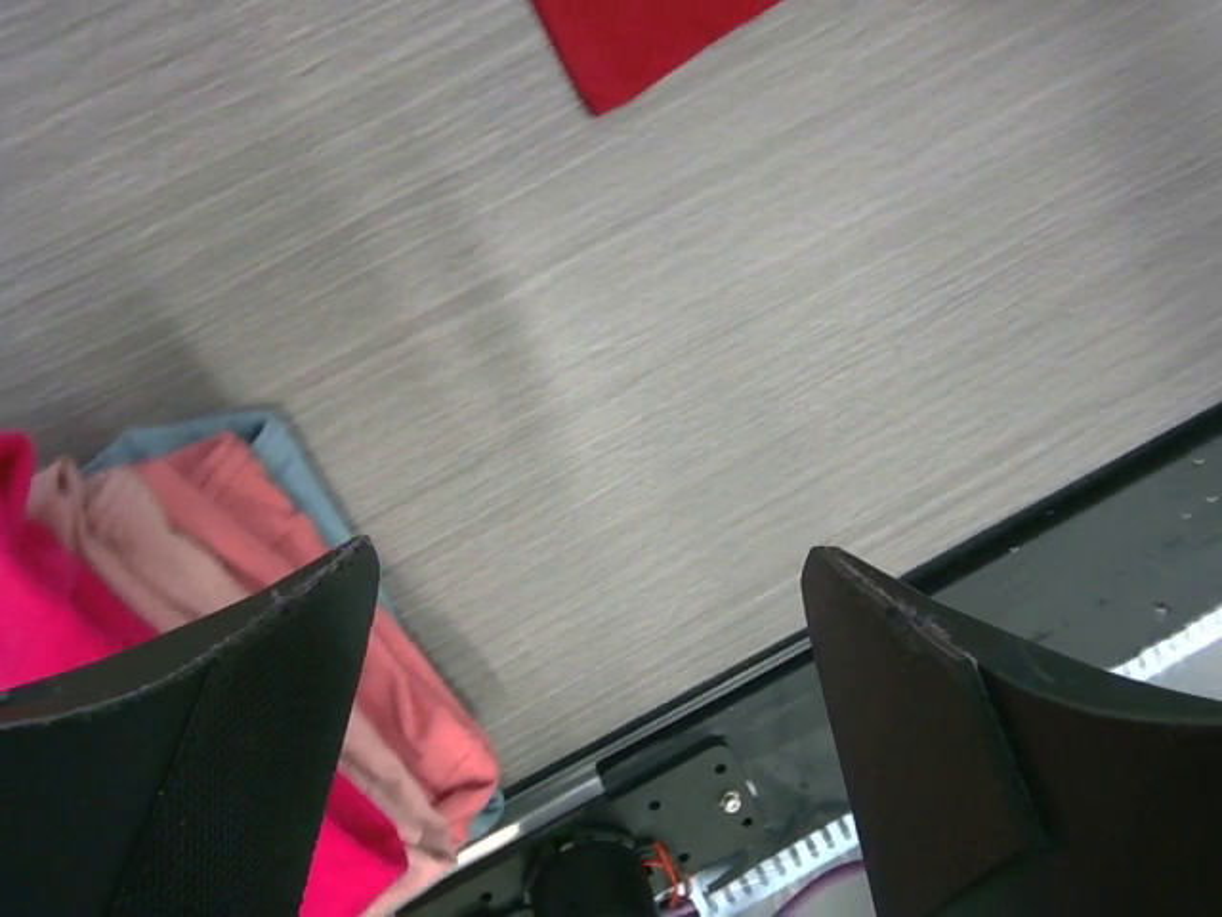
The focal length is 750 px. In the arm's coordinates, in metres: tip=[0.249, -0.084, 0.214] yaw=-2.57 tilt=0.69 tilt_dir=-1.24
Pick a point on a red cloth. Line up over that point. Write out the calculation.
Red cloth: pixel (617, 46)
Going straight down, the gripper lands at: (516, 412)
Error right in the picture: about 0.046 m
Error up in the picture: about 0.155 m
Picture right, in the arm's axes = (cos(yaw), sin(yaw)) = (cos(-2.57), sin(-2.57)) = (-0.841, -0.541)
Picture up, in the arm's axes = (-sin(yaw), cos(yaw)) = (0.541, -0.841)
Move = error right * picture right + error up * picture up = 0.046 * (-0.841, -0.541) + 0.155 * (0.541, -0.841) = (0.045, -0.155) m
New position = tip + move = (0.249, -0.084) + (0.045, -0.155) = (0.294, -0.239) m
Distance to move = sqrt(0.045^2 + (-0.155)^2) = 0.161 m
Lined up to begin with (within 0.02 m)? 0.161 >= 0.02, so no
